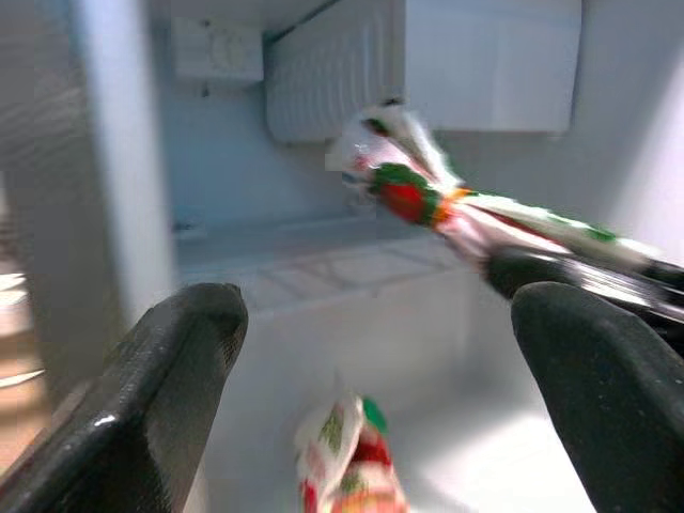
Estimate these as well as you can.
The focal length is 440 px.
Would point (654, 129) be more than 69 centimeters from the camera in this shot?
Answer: no
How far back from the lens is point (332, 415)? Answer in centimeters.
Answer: about 30.7 centimeters
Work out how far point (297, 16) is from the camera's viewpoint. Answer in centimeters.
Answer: about 35.4 centimeters
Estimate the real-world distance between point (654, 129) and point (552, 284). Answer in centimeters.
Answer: about 29.8 centimeters
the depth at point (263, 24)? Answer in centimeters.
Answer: about 37.2 centimeters
